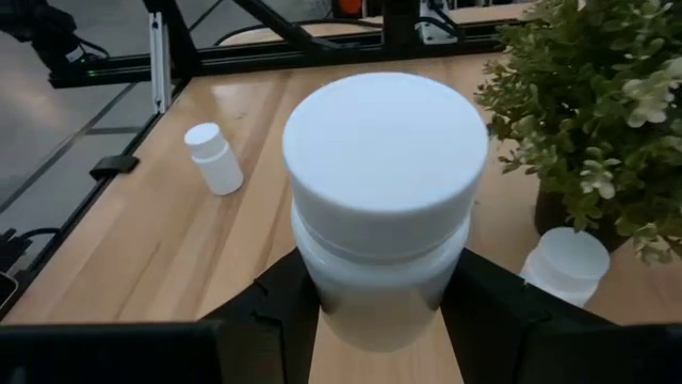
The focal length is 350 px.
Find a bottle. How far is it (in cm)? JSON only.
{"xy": [214, 159], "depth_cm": 34.4}
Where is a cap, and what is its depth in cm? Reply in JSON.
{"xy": [205, 140], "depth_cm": 33.2}
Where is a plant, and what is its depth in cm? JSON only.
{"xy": [579, 94], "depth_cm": 17.7}
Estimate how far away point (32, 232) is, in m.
0.350
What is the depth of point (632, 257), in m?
0.267
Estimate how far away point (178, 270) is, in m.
0.317
